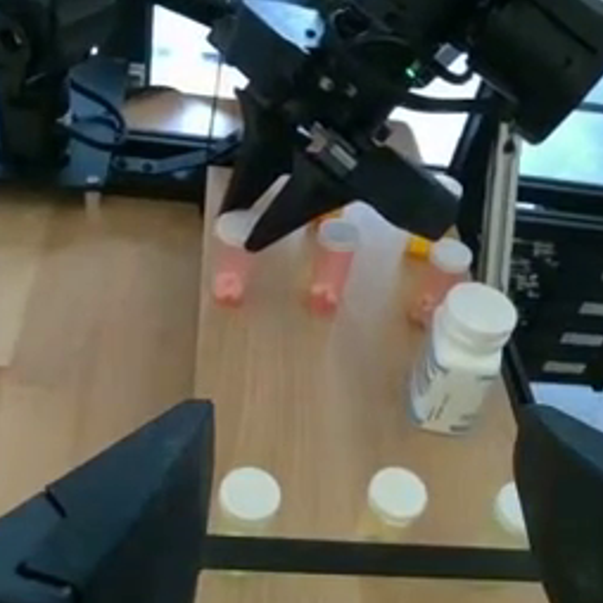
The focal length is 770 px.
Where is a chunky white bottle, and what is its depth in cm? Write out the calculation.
Pixel: (464, 359)
Edges: (436, 431), (486, 285)
Apparent size = sqrt((486 - 436)**2 + (431 - 285)**2) = 154 px
Physical size ~ 9.1 cm
Distance = focal length * physical size / apparent size = 770 * 9.1 / 154 = 45.5 cm
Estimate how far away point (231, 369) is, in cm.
46.7
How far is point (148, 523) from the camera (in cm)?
7.2
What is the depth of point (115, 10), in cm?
55.6
